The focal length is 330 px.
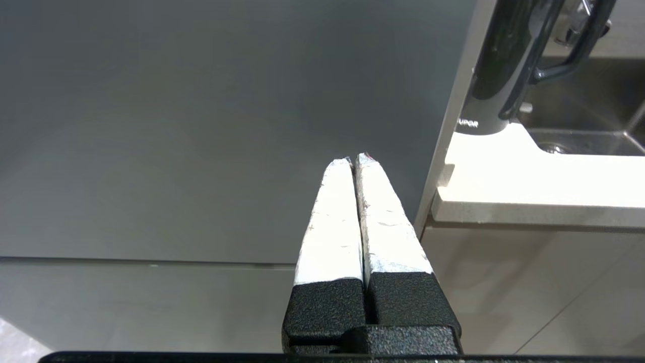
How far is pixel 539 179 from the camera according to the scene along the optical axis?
0.438m

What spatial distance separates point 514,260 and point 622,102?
0.643 metres

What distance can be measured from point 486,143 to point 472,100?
0.227 feet

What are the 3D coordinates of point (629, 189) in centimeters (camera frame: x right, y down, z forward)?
(39.7, 0.5, 42.2)

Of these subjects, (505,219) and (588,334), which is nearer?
(505,219)

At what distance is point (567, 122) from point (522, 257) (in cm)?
57.5

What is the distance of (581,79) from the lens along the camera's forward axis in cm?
79.1

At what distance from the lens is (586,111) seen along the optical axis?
2.779 feet

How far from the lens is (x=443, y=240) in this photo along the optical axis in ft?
1.577

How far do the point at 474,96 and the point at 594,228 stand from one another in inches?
9.77

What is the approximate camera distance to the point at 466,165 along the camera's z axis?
456mm

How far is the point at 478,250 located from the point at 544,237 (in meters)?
0.091

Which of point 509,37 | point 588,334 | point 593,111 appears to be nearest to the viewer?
point 509,37

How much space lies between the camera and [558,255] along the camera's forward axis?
49.9 centimetres

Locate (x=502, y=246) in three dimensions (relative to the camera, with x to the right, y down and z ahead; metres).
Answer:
(0.266, 0.090, 0.487)

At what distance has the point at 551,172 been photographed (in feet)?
1.468

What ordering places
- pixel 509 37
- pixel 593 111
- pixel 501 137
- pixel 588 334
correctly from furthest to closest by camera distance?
pixel 593 111
pixel 588 334
pixel 501 137
pixel 509 37

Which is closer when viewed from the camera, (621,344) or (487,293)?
(487,293)

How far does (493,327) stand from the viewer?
0.687 metres

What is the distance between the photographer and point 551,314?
0.634 m

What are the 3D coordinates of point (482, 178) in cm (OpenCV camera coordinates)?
(21.4, -1.1, 43.9)

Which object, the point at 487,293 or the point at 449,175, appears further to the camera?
the point at 487,293

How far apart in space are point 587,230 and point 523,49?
0.875 feet
